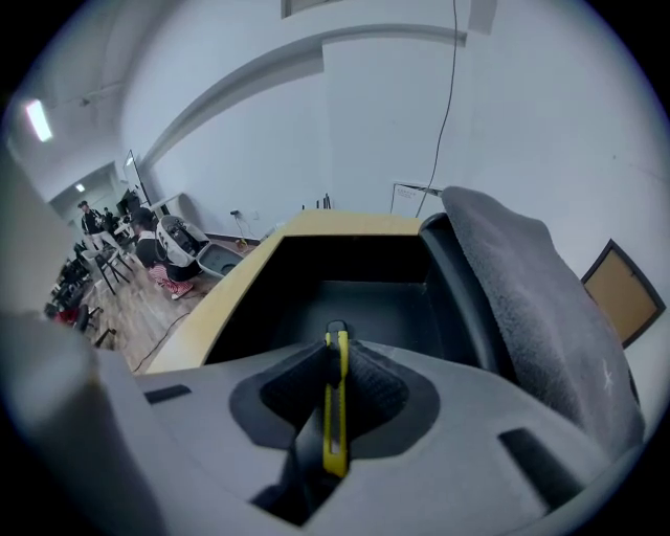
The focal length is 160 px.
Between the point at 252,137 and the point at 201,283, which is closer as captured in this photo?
the point at 252,137

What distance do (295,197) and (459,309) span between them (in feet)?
3.874

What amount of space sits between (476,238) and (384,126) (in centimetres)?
81.8

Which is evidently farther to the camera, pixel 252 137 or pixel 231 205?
pixel 231 205

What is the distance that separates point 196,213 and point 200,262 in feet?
4.069

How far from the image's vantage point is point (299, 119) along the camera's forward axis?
725mm

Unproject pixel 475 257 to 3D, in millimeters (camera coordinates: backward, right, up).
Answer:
(-67, 74, 4)

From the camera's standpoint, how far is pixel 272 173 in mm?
1001

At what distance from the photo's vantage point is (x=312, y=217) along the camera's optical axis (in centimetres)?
31.2

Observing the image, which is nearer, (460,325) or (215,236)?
(460,325)

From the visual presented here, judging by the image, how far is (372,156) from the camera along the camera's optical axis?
0.690m

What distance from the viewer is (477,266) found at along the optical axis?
2.51 inches

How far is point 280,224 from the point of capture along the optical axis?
104.7 centimetres

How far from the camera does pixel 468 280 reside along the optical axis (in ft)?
0.217

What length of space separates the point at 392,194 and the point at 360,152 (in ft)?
0.898

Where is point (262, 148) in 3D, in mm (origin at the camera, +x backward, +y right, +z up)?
(-897, -512, 814)

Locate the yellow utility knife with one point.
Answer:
(335, 408)

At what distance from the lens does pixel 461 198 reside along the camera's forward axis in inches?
3.65
